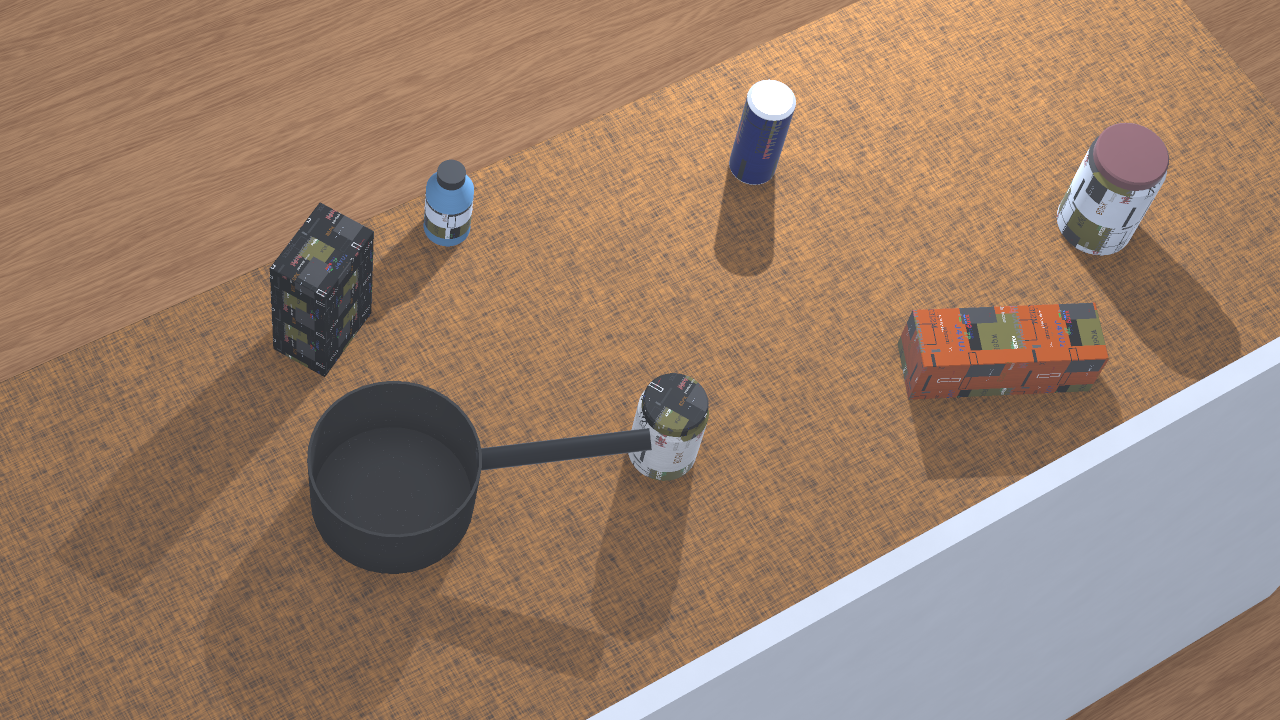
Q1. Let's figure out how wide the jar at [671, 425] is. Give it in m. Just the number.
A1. 0.07

